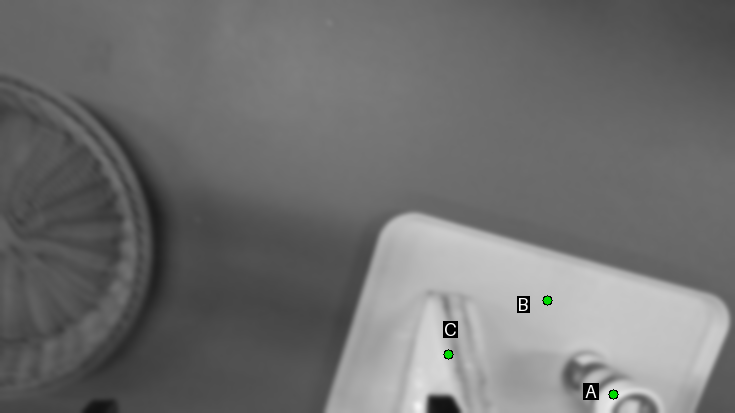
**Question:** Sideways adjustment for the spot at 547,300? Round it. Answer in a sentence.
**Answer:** The lateral move that lines the hand up with the spot at 547,300 is 10in to the right.

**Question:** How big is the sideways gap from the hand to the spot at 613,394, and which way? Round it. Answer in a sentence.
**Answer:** In the left-right direction, the spot at 613,394 is displaced from the claw by 11in to the right.

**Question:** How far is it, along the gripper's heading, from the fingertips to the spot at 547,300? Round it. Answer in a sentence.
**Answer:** In the pointing direction, the distance still to close between the jaws and the spot at 547,300 is 14in.

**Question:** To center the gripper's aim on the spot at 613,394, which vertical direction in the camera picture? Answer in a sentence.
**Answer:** In this camera frame, the fingers aim at the spot at 613,394 once they move down.

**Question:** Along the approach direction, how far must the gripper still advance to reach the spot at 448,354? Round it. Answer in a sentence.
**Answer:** Measured along the approach axis, the fingertips are short of the spot at 448,354 by 13in.

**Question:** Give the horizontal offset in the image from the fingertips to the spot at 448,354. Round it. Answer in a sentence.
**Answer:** Seen from the wrist camera, the spot at 448,354 is offset from the fingertips by 6in to the right.

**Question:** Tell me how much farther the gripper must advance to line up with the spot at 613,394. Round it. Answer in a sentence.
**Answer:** Along where the gripper points, the separation between its tips and the spot at 613,394 is 10in.

